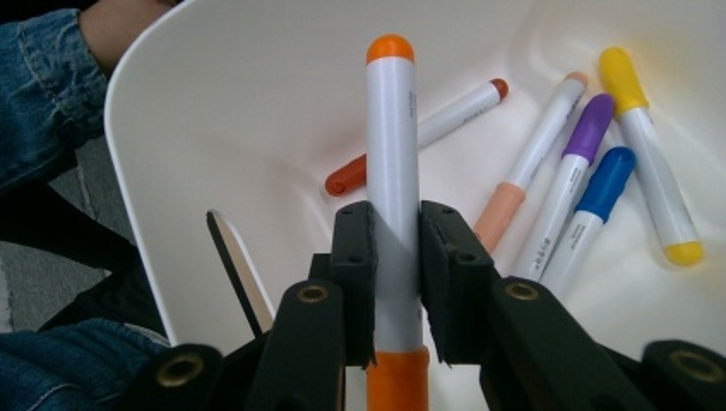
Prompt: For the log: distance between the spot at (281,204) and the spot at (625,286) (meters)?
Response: Straight line: 0.20 metres.

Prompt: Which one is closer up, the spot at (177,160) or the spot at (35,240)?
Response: The spot at (177,160) is closer to the camera.

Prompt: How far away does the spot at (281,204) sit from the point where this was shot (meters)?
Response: Estimated at 0.22 metres.

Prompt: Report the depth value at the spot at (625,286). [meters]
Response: Approximately 0.20 metres.

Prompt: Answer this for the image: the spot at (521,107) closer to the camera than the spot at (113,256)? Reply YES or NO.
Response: YES

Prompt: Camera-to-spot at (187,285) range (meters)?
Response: Somewhere near 0.11 metres.

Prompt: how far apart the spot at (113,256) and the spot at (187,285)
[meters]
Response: About 0.45 metres.

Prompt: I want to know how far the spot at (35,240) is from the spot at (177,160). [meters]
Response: Around 0.38 metres, point to point.

